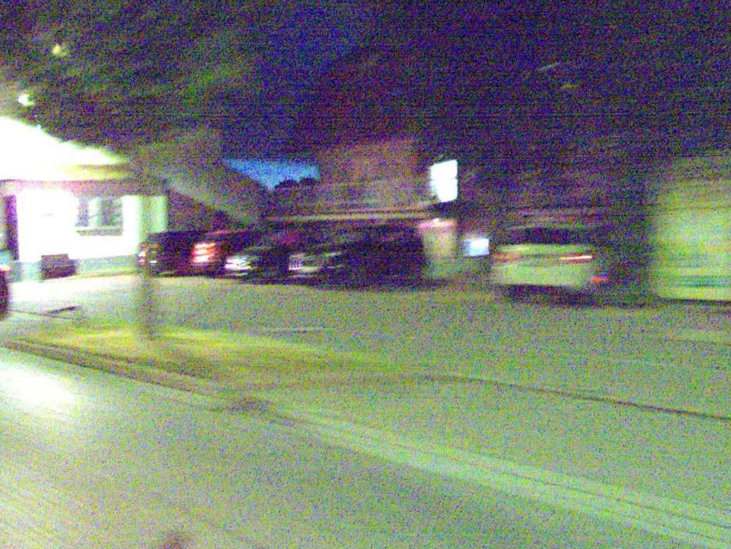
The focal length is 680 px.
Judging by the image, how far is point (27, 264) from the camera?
24408 millimetres

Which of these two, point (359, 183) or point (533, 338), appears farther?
point (359, 183)

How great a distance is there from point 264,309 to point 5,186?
16270 mm

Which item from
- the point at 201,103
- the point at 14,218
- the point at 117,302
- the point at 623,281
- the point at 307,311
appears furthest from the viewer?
the point at 14,218

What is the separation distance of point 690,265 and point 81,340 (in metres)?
9.04

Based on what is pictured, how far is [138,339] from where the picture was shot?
944cm

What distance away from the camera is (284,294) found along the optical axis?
15737 millimetres

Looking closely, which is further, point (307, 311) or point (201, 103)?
point (307, 311)

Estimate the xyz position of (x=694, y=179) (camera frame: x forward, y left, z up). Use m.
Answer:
(10.53, -5.18, 1.46)

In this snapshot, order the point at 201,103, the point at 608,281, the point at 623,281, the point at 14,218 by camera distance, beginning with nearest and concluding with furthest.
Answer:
the point at 201,103 < the point at 608,281 < the point at 623,281 < the point at 14,218

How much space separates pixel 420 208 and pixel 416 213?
203mm

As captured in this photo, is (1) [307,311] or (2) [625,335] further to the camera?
(1) [307,311]

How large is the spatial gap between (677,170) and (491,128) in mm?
5302

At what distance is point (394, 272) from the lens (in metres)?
18.7

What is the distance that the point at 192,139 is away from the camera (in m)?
8.95

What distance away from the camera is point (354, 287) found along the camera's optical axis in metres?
17.5

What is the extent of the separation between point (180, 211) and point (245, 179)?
3.83 meters

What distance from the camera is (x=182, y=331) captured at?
34.1ft

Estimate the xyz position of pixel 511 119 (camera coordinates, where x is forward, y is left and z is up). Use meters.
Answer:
(16.54, -3.60, 3.71)

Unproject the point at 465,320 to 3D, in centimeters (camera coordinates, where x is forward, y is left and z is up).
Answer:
(1037, -152, -68)

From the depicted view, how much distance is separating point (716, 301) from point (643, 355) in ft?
11.9

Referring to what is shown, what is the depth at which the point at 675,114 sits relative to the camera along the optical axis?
9.86m

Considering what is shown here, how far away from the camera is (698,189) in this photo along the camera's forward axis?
410 inches
